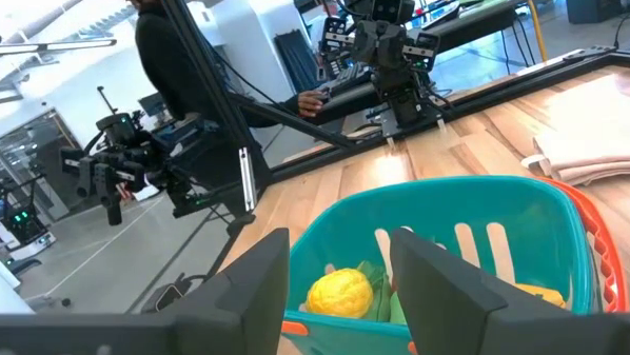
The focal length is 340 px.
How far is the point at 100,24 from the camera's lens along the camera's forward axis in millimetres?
4357

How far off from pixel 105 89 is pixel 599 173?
534.3 cm

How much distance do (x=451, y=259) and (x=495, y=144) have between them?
1.708ft

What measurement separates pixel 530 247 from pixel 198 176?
30.62 inches

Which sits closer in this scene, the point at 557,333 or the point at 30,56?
the point at 557,333

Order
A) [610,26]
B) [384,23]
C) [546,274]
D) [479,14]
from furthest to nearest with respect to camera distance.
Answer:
[610,26] > [479,14] > [384,23] > [546,274]

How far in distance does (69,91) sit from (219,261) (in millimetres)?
5016

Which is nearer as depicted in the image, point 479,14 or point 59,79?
point 479,14

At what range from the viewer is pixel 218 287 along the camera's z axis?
6.6cm

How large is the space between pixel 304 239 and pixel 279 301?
245mm

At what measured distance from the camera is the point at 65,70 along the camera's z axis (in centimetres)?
431.9

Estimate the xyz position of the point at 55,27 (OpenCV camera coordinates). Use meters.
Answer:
(-3.224, -1.856, 4.176)

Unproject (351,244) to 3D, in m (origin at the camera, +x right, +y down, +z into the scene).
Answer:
(0.037, 0.069, 0.347)

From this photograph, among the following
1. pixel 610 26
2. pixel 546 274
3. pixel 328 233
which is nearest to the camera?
pixel 546 274

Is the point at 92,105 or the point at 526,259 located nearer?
the point at 526,259

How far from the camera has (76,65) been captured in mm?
4355

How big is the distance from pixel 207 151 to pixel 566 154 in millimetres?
737

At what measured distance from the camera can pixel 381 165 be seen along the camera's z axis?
0.65m

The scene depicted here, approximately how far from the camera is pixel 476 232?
0.942ft

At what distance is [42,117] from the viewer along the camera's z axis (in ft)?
13.95

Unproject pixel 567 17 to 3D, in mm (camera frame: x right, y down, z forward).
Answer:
(3360, -2131, 4529)

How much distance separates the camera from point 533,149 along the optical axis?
0.47m

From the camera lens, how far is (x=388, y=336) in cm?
18.0
